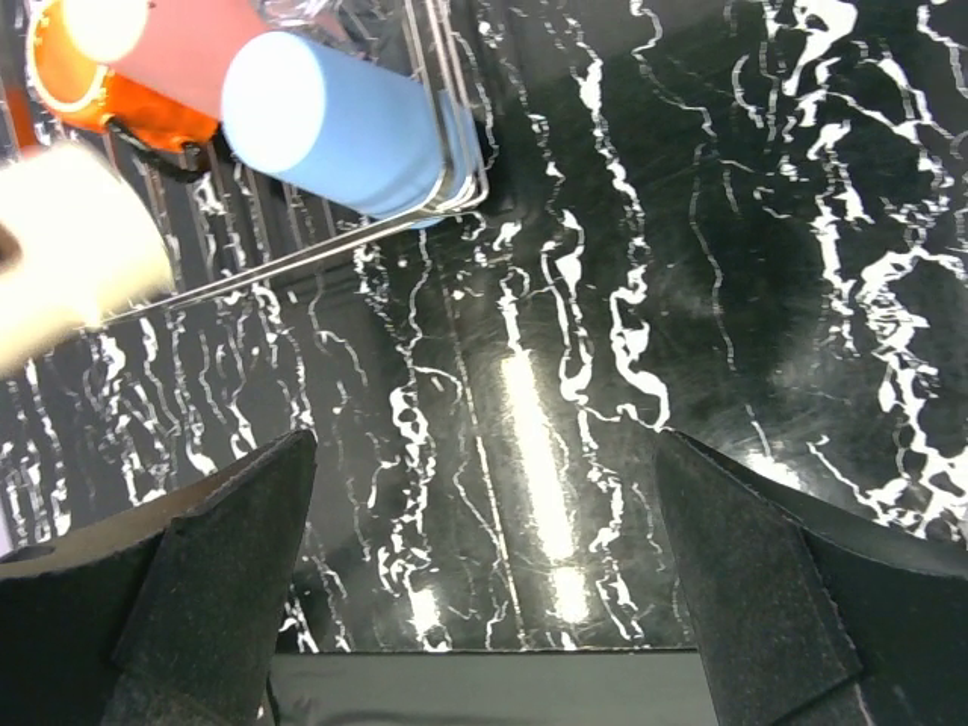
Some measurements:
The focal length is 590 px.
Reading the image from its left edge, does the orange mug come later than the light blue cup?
no

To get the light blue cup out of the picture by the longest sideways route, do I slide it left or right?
right

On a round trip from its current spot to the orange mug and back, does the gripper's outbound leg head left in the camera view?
yes

